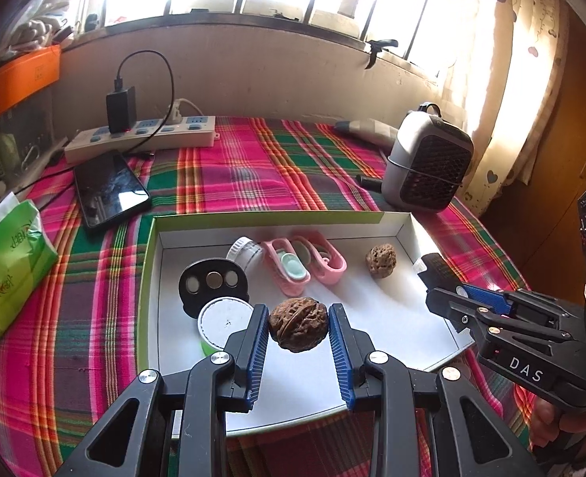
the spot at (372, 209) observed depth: 11.4 inches
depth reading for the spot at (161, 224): 6.4 inches
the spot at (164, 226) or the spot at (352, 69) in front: The spot at (164, 226)
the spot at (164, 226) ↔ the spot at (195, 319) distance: 2.9 inches
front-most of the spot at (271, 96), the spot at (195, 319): The spot at (195, 319)
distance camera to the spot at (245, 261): 6.4 inches
